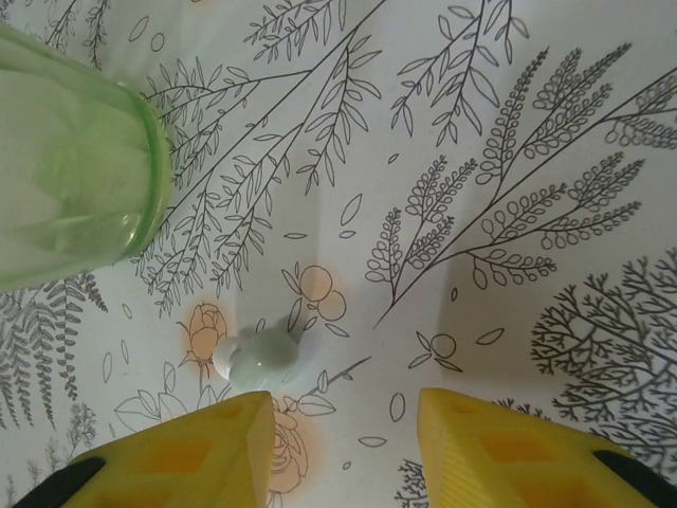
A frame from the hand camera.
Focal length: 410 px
Give an estimate of the distance between the surface at (465, 201) and the surface at (425, 90). Use meters.
0.027m
Give an estimate of the distance between the surface at (588, 125) and the surface at (282, 55). Use meters.
0.078m
Give an estimate of the distance between the surface at (629, 58) and the surface at (53, 218). Use meters.
0.130m
Quick one: depth of the surface at (282, 55), in meters?
0.112m
In this image, which is closer: the surface at (588, 125) or the surface at (344, 323)?
The surface at (588, 125)
depth of the surface at (629, 58)
Use meters.
0.077m
The surface at (425, 90) — depth, in meters?
0.095m
